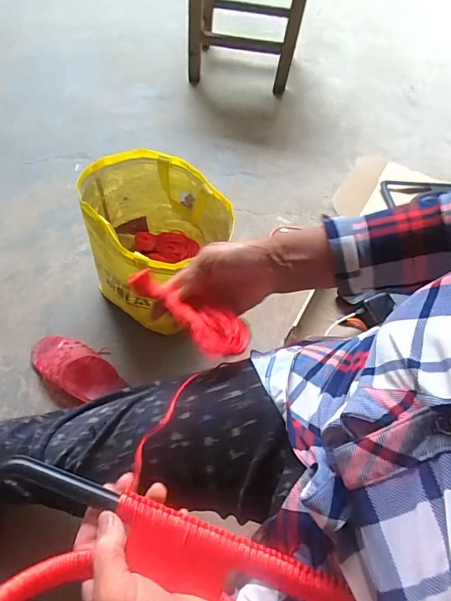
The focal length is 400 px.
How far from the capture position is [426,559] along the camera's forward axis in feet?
0.733

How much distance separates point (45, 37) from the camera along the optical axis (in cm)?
117.9

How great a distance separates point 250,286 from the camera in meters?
0.462

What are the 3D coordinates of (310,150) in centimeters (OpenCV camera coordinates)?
(20.7, -37.2, 104.3)

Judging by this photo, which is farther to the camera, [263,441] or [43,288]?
[43,288]

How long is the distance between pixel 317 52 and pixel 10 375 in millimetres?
1173

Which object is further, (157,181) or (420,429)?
(157,181)

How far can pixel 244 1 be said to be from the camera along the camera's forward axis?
1.109 metres

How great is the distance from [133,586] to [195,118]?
1.060m

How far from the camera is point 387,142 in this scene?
1.062 meters

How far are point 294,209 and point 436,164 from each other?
1.326 feet

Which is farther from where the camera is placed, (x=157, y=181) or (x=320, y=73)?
(x=320, y=73)

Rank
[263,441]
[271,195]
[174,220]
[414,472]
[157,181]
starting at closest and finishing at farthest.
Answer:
[414,472]
[263,441]
[157,181]
[174,220]
[271,195]

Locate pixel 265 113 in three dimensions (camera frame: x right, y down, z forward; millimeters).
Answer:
(99, -481, 1073)

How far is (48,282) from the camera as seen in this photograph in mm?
848

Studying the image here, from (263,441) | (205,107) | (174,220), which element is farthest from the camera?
(205,107)

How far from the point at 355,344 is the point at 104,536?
0.283 metres

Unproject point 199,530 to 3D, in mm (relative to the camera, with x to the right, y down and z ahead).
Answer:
(-21, 177, 305)

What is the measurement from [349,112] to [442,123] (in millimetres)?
265

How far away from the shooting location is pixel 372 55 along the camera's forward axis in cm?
114.0

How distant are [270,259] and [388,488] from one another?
0.253m

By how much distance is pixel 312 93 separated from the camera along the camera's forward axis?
1105mm

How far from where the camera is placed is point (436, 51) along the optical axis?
4.360 feet
